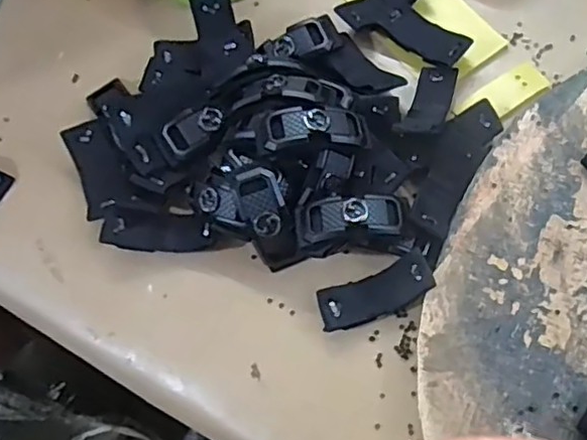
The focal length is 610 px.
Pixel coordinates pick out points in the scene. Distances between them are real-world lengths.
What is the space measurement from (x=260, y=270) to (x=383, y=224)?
0.085 meters

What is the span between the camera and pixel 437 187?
35.6 centimetres

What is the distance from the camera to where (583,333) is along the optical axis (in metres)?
0.301

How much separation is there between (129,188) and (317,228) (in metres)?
0.121

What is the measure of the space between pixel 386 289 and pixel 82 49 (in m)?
0.292

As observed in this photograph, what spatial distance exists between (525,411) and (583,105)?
0.190 meters

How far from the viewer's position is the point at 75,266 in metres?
0.414

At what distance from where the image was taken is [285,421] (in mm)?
343

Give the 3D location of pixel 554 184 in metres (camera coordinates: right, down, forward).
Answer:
(0.153, -0.021, 0.336)

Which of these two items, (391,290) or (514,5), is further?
(514,5)

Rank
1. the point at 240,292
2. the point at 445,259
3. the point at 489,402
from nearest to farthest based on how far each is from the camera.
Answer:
1. the point at 489,402
2. the point at 445,259
3. the point at 240,292

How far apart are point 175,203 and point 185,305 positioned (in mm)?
67

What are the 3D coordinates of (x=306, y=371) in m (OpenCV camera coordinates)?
(0.009, 0.085, 0.350)

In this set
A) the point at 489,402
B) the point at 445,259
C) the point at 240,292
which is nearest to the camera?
the point at 489,402

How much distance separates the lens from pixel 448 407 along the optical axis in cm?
30.6

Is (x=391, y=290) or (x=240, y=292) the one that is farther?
(x=240, y=292)

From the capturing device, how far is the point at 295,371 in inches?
13.83

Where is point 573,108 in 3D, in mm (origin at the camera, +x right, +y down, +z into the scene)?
(173, -70, 351)

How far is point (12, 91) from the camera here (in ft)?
1.601

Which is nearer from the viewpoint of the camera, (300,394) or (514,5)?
(300,394)

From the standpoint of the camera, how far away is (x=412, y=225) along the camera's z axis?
0.345m

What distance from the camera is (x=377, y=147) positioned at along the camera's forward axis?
1.203 feet

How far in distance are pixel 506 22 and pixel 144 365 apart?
1.048ft
